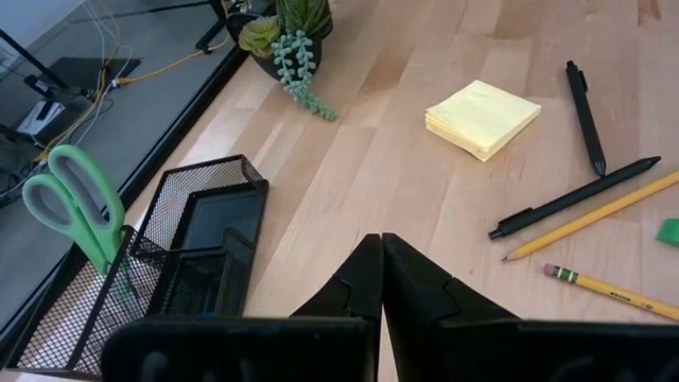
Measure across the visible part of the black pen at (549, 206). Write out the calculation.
Physical size: about 14.5 cm
Endpoints: (488, 235), (659, 156)
Size in pixels = sqrt((659 - 488)^2 + (235 - 156)^2) = 188 px
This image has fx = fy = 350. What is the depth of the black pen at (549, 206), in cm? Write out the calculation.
Depth = focal length * physical size / size in pixels = 350 * 14.5 / 188 = 27.0 cm
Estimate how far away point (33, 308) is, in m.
0.373
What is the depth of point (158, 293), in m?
0.298
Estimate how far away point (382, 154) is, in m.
0.366
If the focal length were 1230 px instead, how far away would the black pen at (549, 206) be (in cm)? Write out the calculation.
Depth = focal length * physical size / size in pixels = 1230 * 14.5 / 188 = 94.9 cm
